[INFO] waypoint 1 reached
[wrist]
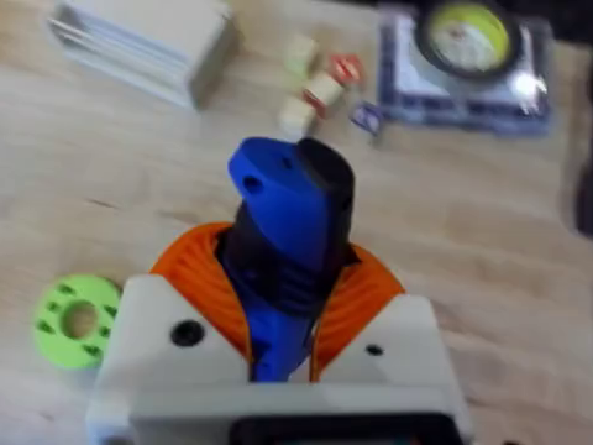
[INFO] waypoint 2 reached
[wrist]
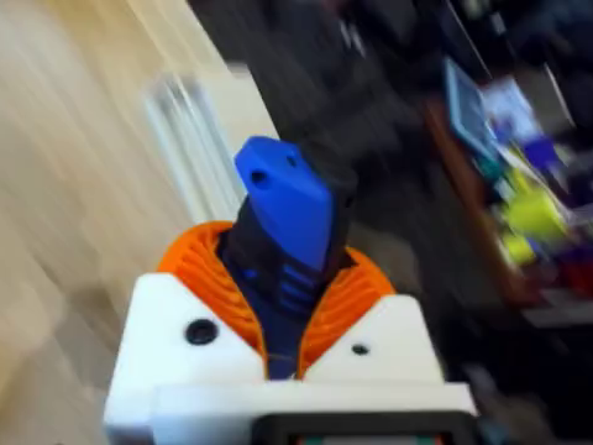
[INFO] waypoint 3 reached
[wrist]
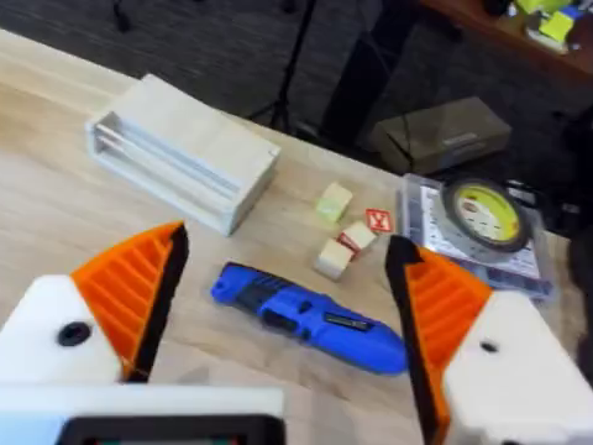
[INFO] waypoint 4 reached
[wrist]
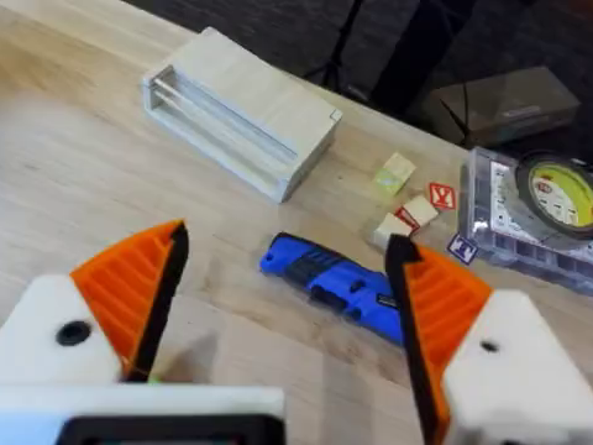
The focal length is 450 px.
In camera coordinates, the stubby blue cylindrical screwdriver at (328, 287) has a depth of 41.1cm.
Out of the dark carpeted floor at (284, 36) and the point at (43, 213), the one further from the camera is the dark carpeted floor at (284, 36).
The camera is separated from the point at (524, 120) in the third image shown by 240.2cm.
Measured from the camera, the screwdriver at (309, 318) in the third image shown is 42.7cm away.
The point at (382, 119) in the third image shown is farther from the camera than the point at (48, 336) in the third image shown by 197.1cm.
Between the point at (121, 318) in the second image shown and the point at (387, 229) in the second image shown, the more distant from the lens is the point at (387, 229) in the second image shown.
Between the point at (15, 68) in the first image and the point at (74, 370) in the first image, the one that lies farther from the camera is the point at (15, 68) in the first image.
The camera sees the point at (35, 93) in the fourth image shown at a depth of 46.8cm.
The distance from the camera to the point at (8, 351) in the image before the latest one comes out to 12.0cm.
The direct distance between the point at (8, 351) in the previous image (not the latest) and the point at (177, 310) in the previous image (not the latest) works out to 32.3cm.
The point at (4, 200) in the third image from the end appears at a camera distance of 31.7cm.
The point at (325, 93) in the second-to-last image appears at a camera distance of 210.6cm.
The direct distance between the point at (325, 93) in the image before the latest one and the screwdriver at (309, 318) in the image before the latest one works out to 182.0cm.
